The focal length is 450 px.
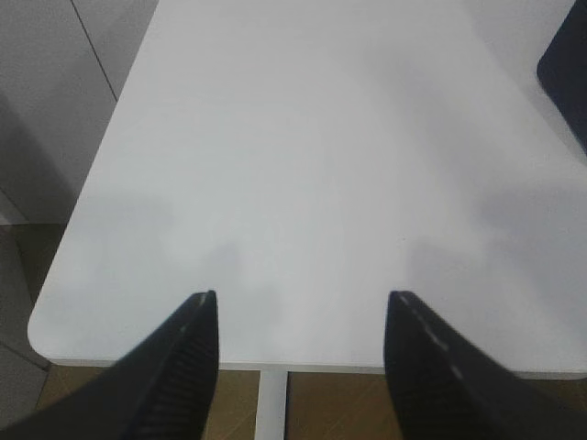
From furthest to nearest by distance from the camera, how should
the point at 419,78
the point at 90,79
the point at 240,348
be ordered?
the point at 90,79, the point at 419,78, the point at 240,348

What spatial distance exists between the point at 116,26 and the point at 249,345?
2.158 ft

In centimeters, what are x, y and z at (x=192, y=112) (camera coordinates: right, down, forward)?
(-8.8, -8.0, 38.2)

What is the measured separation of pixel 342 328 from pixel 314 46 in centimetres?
29.4

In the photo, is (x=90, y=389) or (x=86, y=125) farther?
(x=86, y=125)

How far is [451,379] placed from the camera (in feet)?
0.25

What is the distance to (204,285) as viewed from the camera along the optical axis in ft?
0.91

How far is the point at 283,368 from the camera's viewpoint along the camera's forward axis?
252mm

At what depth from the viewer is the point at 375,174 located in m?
0.34

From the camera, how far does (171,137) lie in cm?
36.2

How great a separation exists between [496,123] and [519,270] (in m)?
0.14

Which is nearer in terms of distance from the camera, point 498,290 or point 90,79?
point 498,290

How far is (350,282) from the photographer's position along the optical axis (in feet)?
0.92

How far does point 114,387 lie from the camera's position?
2.93 inches

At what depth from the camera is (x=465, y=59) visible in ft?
1.42

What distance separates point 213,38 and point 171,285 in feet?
0.91

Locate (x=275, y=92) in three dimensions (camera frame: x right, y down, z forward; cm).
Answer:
(-1.8, -10.2, 40.0)
